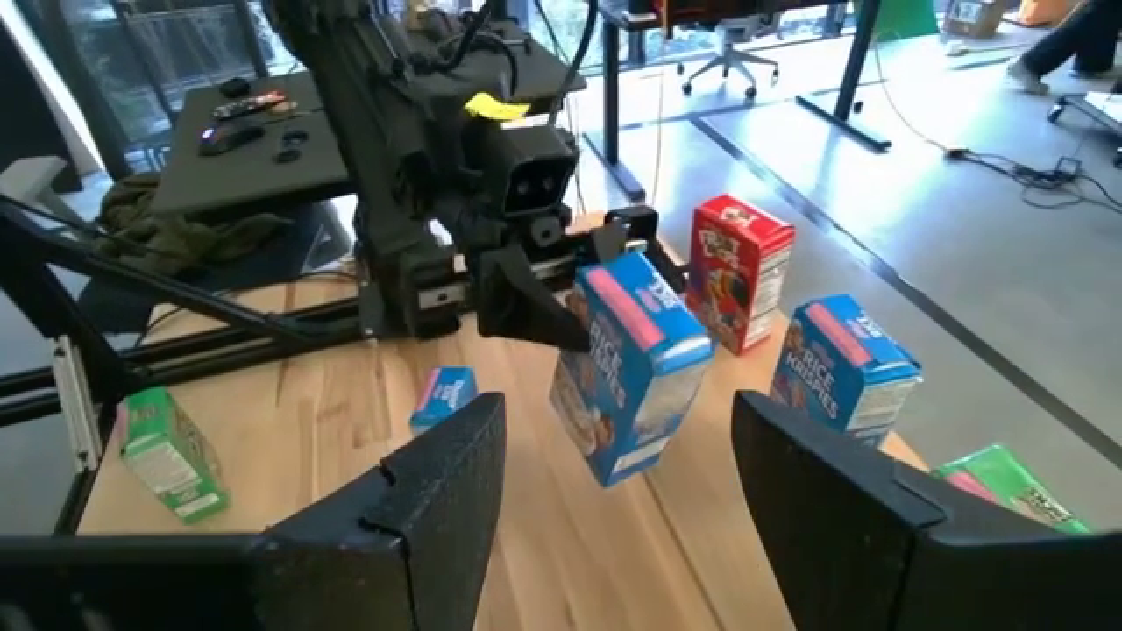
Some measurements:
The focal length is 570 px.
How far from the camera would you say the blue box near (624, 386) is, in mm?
285 mm
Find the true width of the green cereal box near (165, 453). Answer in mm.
68 mm
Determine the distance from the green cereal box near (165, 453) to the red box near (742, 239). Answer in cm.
53.9 cm
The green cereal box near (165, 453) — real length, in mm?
140 mm
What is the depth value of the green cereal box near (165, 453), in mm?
508 mm
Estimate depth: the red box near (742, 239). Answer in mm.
453 mm
